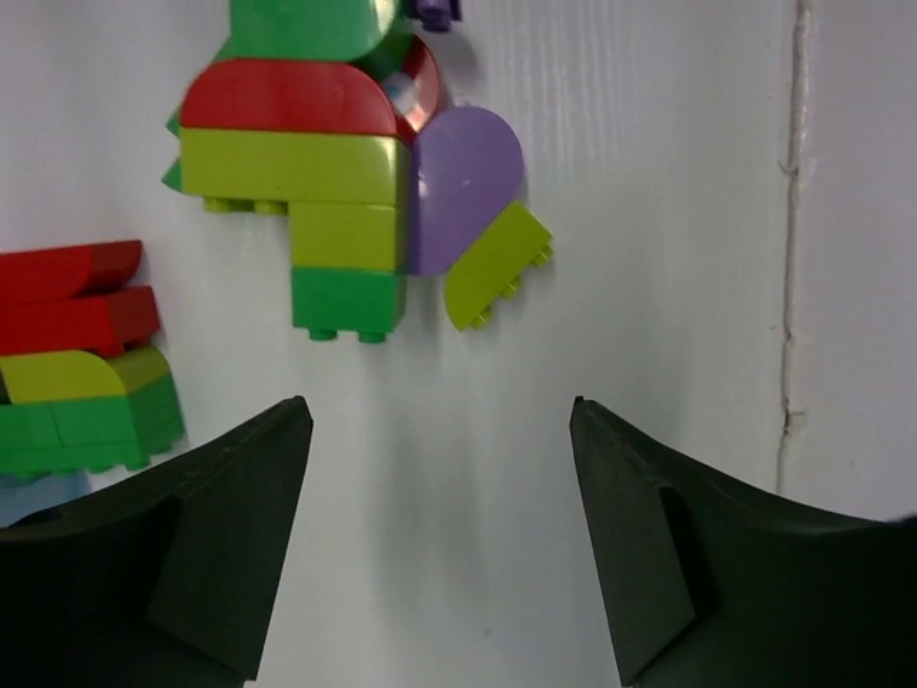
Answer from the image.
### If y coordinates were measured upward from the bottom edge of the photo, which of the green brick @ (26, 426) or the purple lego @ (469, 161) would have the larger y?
the purple lego

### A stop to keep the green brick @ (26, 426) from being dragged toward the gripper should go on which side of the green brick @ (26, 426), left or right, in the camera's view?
right

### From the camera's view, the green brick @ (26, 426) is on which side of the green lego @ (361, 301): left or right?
left

